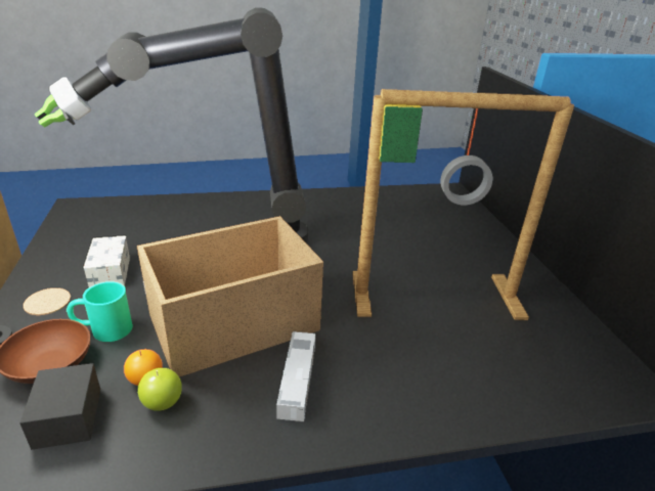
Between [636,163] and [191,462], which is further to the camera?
[636,163]

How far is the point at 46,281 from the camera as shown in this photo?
1109mm

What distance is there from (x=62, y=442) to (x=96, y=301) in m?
0.29

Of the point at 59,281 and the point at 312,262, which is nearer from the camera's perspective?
the point at 312,262

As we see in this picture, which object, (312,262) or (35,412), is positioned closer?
(35,412)

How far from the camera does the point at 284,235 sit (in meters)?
1.05

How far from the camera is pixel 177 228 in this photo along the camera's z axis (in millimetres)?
1340

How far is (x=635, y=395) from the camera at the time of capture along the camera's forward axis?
897 mm

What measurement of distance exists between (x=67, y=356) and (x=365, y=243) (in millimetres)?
618

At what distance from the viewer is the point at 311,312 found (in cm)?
97.2

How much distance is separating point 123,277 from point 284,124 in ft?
1.66

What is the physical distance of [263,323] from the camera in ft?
3.03

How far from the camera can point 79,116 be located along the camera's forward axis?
1070 mm

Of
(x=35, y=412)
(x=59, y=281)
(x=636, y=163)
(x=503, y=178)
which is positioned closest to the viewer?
(x=35, y=412)

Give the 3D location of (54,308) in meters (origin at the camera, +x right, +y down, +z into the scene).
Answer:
(-0.574, 0.132, 1.025)

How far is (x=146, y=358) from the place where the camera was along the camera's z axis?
2.765ft

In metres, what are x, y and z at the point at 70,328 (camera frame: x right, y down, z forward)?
(-0.496, 0.161, 0.940)

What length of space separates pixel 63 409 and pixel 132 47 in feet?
2.38

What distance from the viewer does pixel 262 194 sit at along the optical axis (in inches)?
60.87

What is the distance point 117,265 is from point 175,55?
1.547ft

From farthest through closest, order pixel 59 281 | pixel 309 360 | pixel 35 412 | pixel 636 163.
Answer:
pixel 59 281 → pixel 636 163 → pixel 309 360 → pixel 35 412

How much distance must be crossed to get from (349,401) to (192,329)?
0.987 ft

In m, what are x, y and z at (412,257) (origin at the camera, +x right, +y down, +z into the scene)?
(0.223, 0.031, 1.269)
